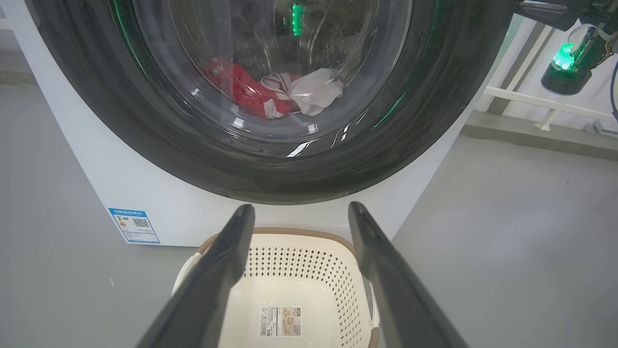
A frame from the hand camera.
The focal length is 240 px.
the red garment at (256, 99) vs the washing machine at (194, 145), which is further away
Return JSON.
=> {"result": "red garment"}
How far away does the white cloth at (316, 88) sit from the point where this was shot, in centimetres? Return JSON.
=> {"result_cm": 40.9}
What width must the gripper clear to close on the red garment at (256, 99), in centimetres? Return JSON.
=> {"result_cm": 5.1}
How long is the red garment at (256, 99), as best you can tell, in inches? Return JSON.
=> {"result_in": 5.7}
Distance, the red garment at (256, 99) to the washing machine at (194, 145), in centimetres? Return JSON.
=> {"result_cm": 13.5}
